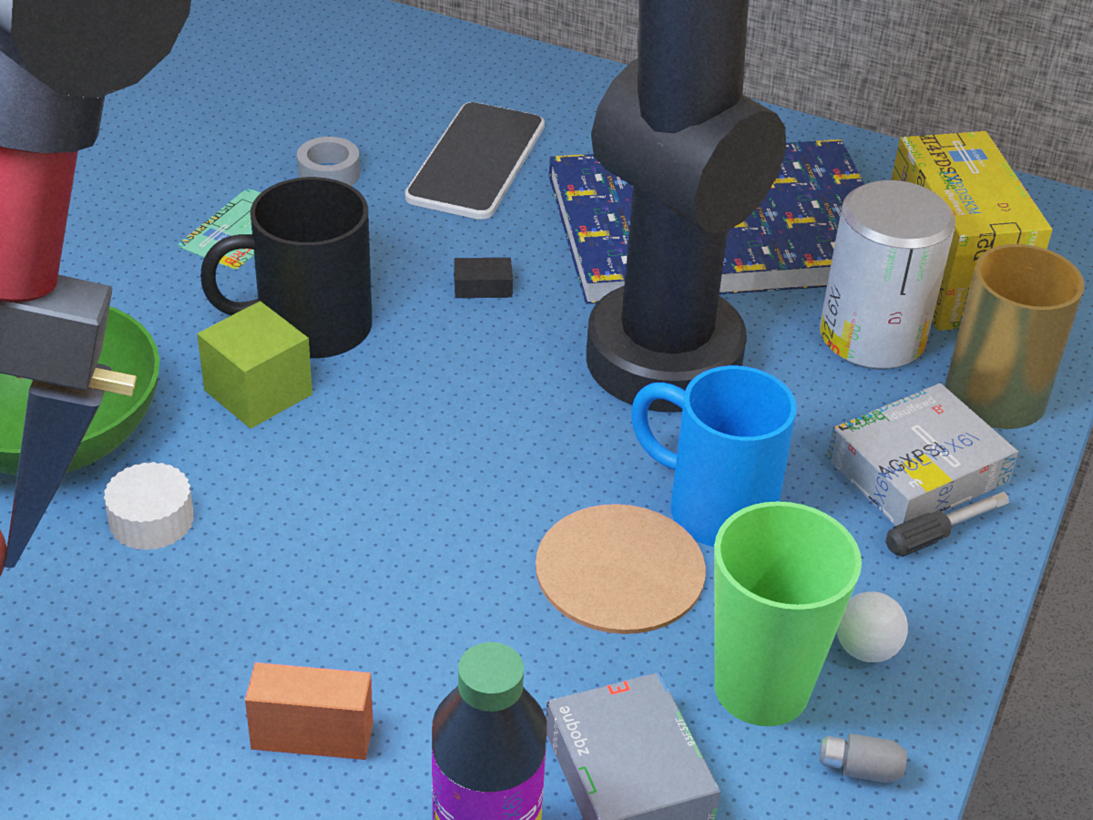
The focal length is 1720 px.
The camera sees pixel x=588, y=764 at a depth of 88.6 cm.
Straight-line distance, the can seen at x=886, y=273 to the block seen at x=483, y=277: 28.0 cm.
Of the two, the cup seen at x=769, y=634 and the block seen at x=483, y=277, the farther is the block.
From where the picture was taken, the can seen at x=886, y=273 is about 111.4 cm away.
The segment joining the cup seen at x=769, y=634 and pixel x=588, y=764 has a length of 11.5 cm.
